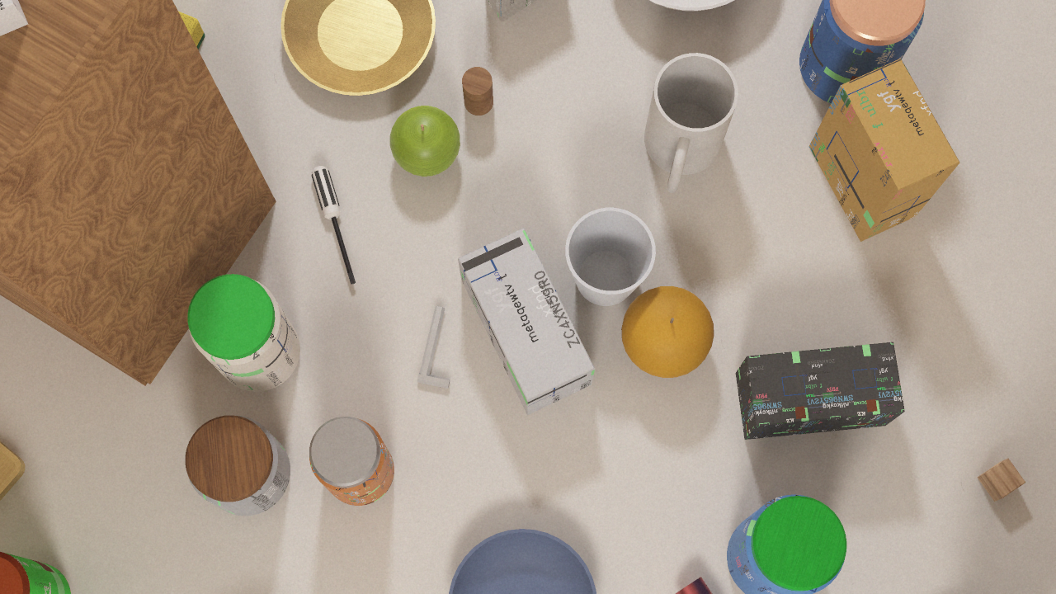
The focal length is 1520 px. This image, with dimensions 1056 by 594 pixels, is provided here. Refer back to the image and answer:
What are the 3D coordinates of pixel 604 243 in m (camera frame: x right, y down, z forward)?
(0.069, -0.048, 1.381)

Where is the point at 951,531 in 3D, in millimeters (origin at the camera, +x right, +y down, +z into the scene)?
(371, 206, 1336)

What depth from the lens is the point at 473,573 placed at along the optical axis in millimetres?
1313

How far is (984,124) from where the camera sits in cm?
143.1

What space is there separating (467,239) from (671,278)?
19.0cm

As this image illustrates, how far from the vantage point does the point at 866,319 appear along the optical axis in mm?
1384

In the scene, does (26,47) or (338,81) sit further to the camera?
(338,81)

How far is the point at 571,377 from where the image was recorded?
1296 mm

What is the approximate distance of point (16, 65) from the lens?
93.4 cm

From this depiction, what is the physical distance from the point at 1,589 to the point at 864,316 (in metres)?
0.774

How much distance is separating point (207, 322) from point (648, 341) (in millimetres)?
371

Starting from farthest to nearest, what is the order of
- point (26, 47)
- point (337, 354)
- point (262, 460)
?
1. point (337, 354)
2. point (262, 460)
3. point (26, 47)

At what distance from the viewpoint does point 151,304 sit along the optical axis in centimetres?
126.3

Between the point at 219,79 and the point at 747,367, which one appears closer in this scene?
the point at 747,367

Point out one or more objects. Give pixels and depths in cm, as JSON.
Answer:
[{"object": "hex key", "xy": [431, 352], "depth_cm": 136.8}, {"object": "jar", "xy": [243, 332], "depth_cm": 123.5}]

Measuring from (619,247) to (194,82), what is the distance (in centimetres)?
44.3

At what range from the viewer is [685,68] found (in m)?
1.351

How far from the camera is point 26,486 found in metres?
1.346
